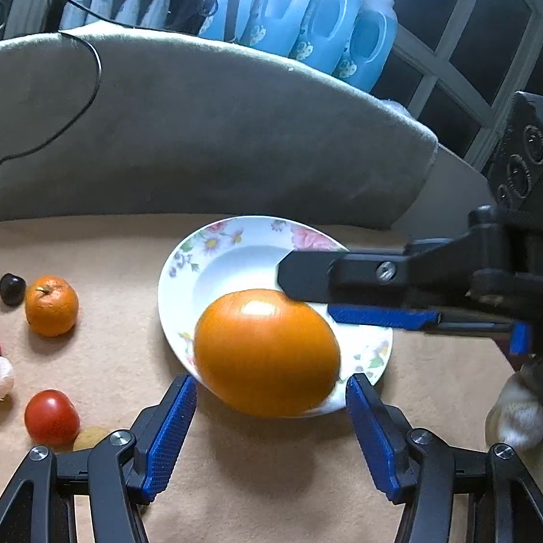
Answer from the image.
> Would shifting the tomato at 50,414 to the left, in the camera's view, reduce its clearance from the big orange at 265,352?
No
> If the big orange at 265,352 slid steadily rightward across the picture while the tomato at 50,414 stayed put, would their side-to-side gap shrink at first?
No
